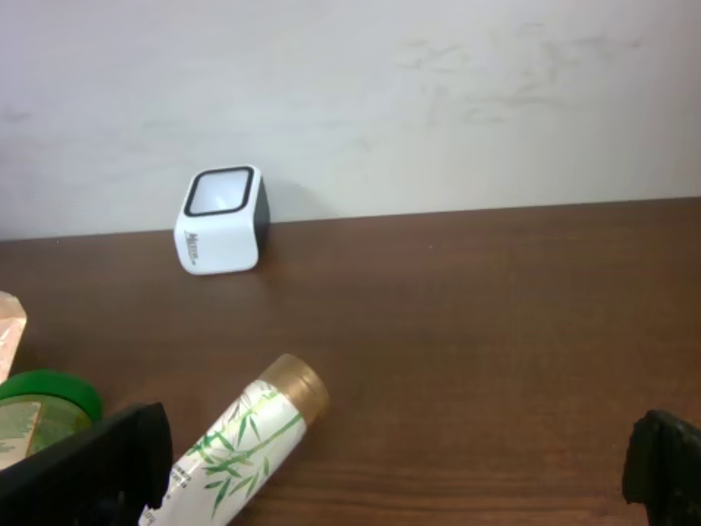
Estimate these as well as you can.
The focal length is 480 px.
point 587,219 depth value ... 54 centimetres.
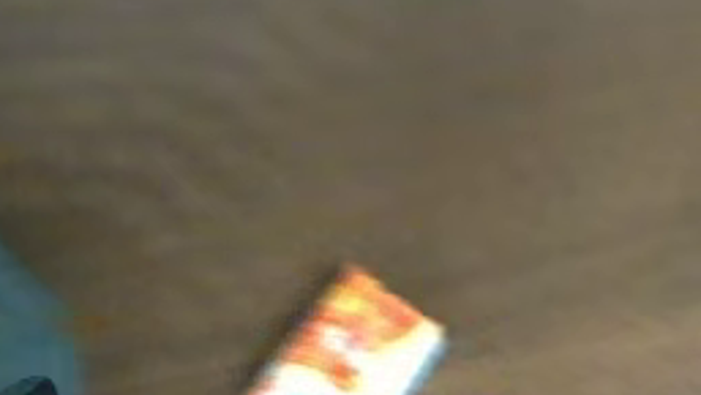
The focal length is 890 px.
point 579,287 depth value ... 41 centimetres.
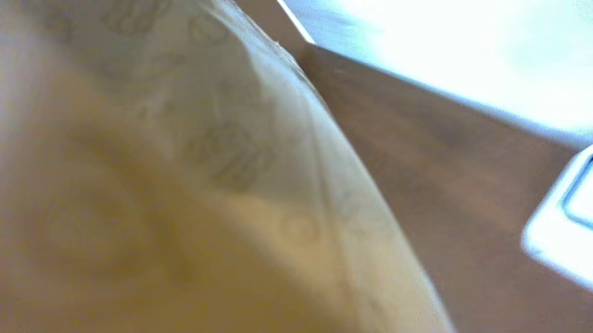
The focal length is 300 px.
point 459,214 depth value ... 42 centimetres.
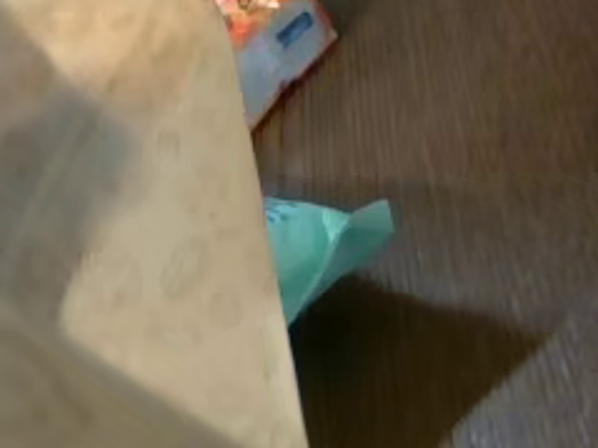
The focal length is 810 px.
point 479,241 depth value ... 18 centimetres.
